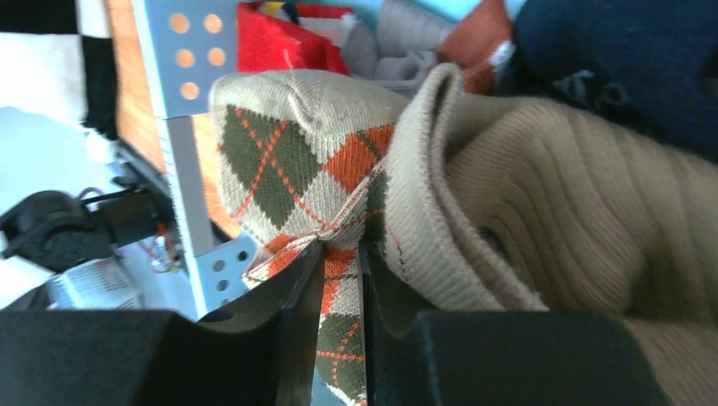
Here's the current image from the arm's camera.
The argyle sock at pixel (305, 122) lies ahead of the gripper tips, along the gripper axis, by 0.8 centimeters.
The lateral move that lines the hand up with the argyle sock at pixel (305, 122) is 0.9 centimeters left.
